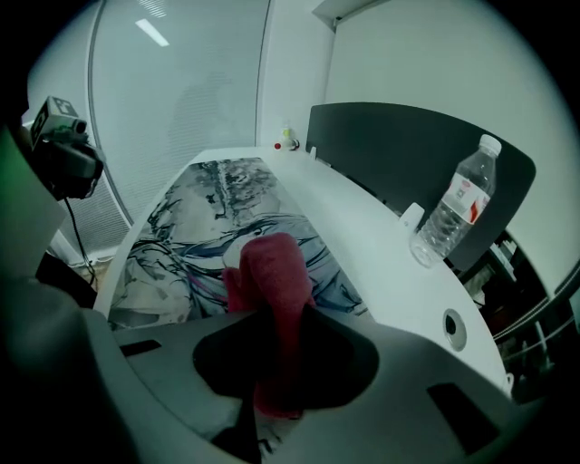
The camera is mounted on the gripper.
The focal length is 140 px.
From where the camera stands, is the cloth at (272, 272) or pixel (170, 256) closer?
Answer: The cloth at (272, 272)
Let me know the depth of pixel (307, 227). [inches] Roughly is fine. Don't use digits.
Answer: Nine inches
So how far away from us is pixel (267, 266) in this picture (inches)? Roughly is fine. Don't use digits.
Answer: Four inches
